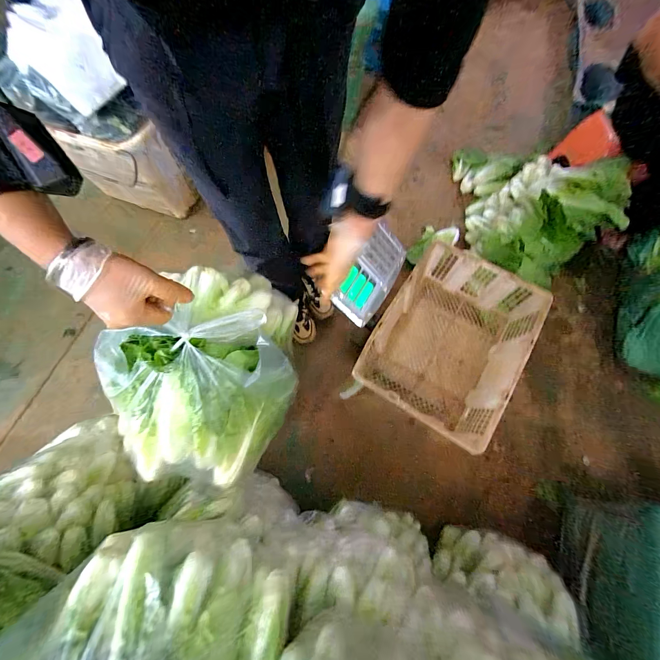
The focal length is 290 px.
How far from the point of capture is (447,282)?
0.877m

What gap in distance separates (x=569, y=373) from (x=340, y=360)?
0.839 metres

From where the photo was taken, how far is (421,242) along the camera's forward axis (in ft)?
3.731

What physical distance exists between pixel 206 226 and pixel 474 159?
3.878 feet

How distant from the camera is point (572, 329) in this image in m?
1.111

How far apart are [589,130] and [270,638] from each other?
5.341 feet

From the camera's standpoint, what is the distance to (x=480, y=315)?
0.898 meters

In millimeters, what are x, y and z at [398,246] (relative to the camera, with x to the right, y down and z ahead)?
(177, -216, 747)

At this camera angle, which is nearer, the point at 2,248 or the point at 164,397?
the point at 164,397

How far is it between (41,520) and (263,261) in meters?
0.655

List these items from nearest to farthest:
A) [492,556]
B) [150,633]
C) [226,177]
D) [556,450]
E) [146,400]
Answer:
[150,633]
[146,400]
[226,177]
[492,556]
[556,450]

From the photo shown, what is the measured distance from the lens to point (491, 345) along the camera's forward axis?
87.4 cm

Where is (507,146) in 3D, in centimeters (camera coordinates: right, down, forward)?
(72.5, -75.2, 118.2)

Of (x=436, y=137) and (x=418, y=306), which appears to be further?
(x=436, y=137)

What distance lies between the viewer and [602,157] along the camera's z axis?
3.034 ft

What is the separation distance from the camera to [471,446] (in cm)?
67.3

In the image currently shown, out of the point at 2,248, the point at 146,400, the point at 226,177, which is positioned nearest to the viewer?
the point at 146,400

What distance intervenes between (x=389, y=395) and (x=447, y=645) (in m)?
0.424

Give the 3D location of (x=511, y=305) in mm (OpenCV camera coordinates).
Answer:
(535, -73, 853)

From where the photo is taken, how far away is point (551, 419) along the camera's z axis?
1.019 metres

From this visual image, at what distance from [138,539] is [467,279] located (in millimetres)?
946

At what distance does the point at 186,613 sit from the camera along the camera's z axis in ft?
1.265

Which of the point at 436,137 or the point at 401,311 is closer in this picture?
the point at 401,311
